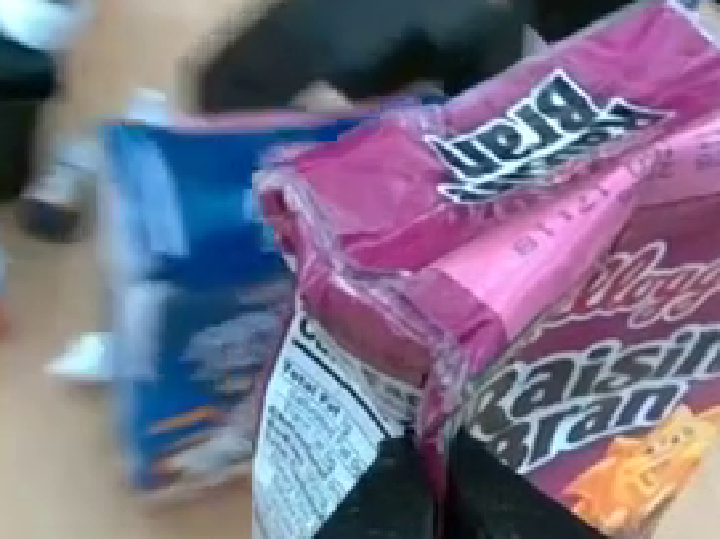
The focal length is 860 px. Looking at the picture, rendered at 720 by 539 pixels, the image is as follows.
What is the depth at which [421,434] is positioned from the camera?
100mm

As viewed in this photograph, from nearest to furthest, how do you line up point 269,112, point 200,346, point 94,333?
point 269,112
point 200,346
point 94,333

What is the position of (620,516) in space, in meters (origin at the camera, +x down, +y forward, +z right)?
(0.041, 0.140, 0.043)

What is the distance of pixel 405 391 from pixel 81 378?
18.5cm

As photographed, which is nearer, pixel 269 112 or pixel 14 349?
pixel 269 112

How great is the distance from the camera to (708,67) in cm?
12.2

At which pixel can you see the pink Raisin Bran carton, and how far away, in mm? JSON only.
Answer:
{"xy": [604, 298], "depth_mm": 114}

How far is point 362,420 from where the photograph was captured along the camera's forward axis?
0.11 metres

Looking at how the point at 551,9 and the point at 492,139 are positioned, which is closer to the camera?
the point at 492,139

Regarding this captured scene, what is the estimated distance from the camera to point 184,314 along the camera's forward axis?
184 millimetres

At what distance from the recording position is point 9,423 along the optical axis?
25.3 centimetres

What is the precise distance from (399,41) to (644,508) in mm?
101

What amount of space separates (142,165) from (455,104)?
7.6 cm

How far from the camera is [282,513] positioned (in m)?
0.12

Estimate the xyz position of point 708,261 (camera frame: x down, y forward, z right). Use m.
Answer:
(-0.001, 0.118, 0.047)

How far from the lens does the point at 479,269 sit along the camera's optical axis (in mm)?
100

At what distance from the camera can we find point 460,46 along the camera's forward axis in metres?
0.19

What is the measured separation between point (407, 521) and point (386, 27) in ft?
0.40
